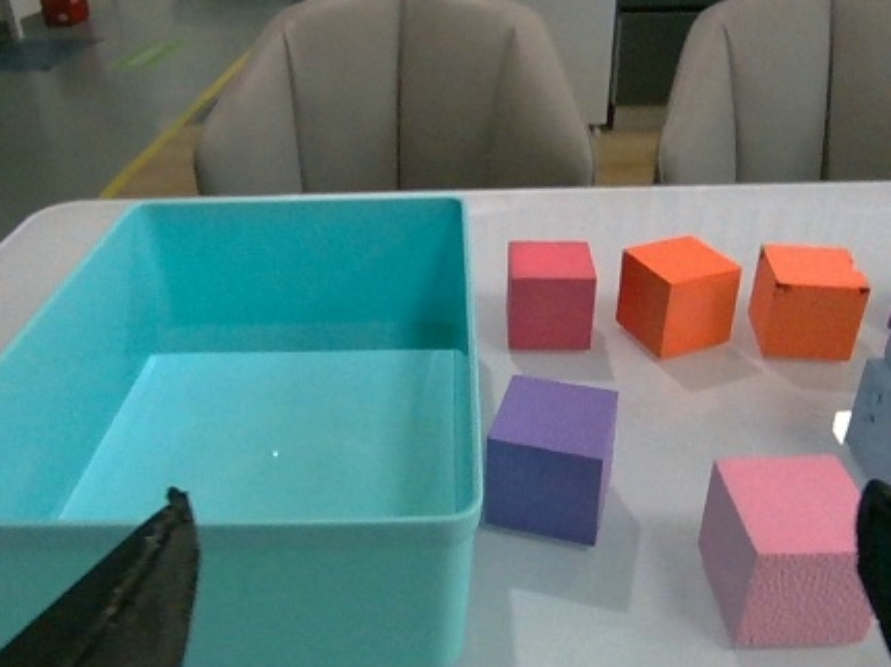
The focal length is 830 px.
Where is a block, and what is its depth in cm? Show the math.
Position in the image: (782, 512)
Opposite edges: (781, 459), (787, 645)
Apparent span = sqrt((787 - 781)^2 + (645 - 459)^2) = 186 px
Physical span: about 8.3 cm
Distance from the camera = focal length * physical span / apparent span = 830 * 8.3 / 186 = 37.0 cm
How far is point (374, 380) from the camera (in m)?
0.570
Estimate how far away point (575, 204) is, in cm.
84.9
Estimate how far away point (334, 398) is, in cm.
55.2
